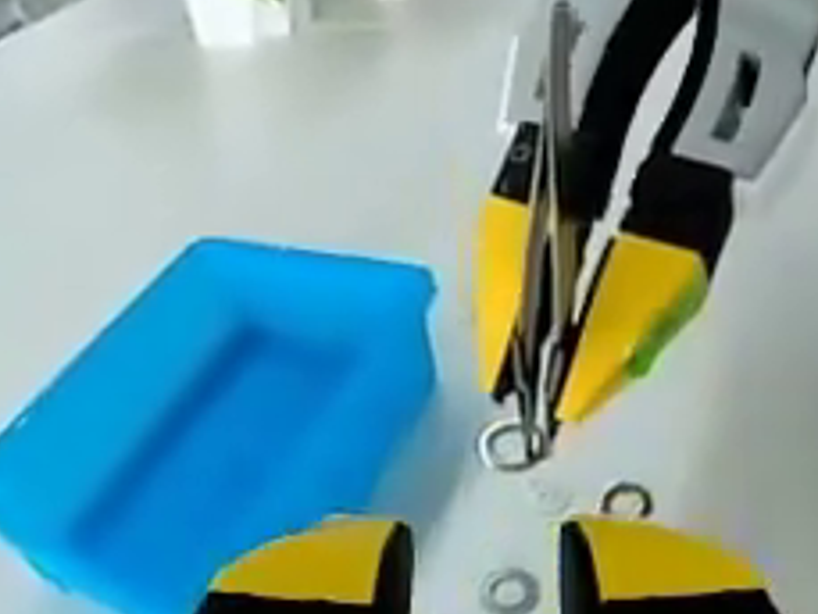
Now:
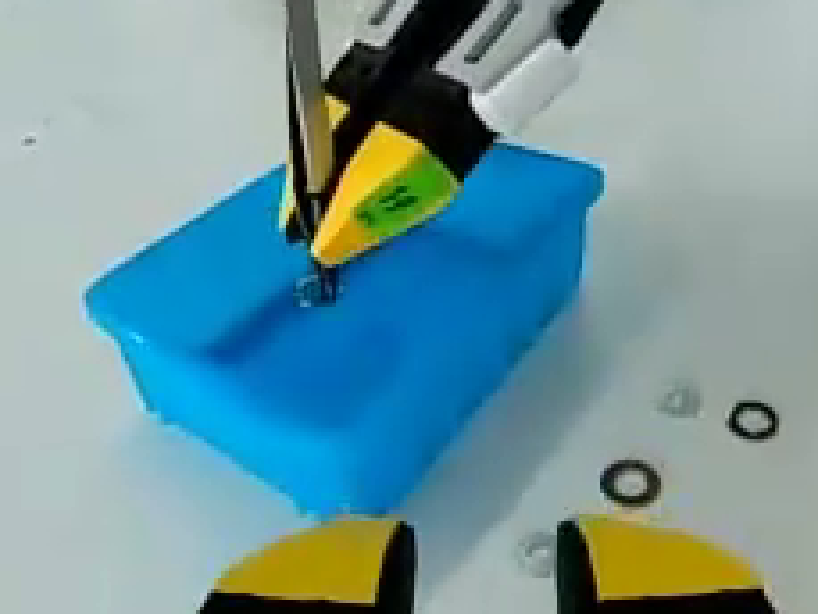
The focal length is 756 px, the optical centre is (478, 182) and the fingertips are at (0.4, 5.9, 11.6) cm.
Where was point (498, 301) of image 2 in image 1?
[352, 418]
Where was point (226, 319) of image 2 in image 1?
[99, 476]
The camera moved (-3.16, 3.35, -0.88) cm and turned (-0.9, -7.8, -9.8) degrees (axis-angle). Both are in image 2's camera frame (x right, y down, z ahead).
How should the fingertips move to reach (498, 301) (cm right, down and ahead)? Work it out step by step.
In image 1: (352, 418)
Lens distortion: too large to triangulate
Estimated depth: about 24.3 cm
Right of the camera = (x - centre x) * depth / focal length = (498 - 478) * 24.3 / 756 = 0.6 cm
Down from the camera = (y - centre y) * depth / focal length = (301 - 182) * 24.3 / 756 = 3.8 cm
Offset = (right, down, depth) - fingertips = (0.6, 3.8, 24.3) - (0.4, 5.9, 11.6) = (0.2, -2.1, 12.7) cm
Would the fingertips close on that exact spot? no
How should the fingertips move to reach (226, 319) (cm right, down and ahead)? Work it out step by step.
In image 1: (99, 476)
Lens distortion: too large to triangulate
Estimated depth: about 28.5 cm
Right of the camera: about -10.0 cm
Down from the camera: about 5.5 cm
Offset = (right, down, depth) - fingertips = (-10.0, 5.5, 28.5) - (0.4, 5.9, 11.6) = (-10.4, -0.4, 16.9) cm
Would the fingertips close on that exact spot? no
